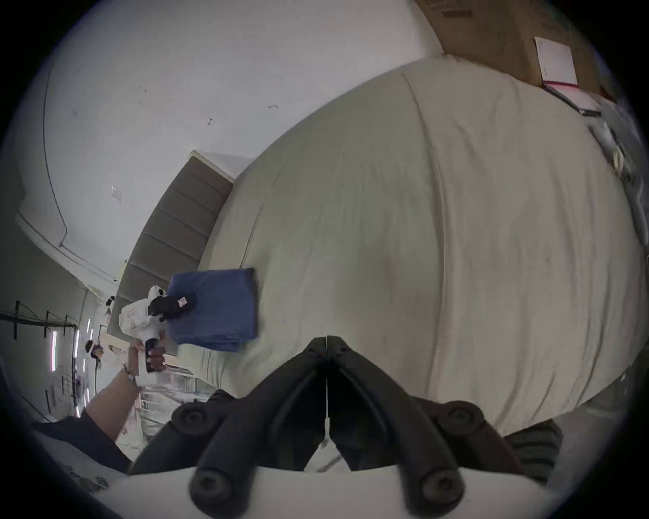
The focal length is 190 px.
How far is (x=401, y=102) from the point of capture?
15.11 inches

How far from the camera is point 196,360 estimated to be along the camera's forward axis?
1.557 feet

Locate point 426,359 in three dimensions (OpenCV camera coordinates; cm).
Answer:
(10.6, 10.4, 16.5)

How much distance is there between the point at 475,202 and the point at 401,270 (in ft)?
0.45

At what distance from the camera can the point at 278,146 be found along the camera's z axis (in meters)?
0.85

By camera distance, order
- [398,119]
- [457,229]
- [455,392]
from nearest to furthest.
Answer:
[455,392] < [457,229] < [398,119]

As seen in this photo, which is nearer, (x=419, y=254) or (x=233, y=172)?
(x=419, y=254)

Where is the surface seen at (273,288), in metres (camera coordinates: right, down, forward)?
(-0.100, 0.056, 0.365)

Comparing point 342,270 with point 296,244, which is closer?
point 342,270

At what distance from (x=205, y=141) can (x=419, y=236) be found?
1323mm

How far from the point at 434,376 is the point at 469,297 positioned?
90 millimetres

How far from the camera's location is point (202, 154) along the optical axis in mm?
995

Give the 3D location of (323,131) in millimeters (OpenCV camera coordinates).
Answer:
(-3, -445, 574)

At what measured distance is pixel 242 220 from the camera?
647 mm

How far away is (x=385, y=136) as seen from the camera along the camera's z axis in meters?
0.35

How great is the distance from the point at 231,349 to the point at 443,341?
39.2 centimetres

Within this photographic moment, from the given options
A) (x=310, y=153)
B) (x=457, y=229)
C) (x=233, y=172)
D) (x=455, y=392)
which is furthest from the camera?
(x=233, y=172)

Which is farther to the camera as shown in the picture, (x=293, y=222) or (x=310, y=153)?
(x=310, y=153)

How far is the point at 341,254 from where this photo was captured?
0.29 metres

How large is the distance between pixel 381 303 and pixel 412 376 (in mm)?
94

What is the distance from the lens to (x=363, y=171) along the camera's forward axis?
346mm

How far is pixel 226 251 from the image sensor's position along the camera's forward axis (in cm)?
62.3

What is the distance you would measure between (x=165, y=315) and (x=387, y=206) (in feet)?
1.63
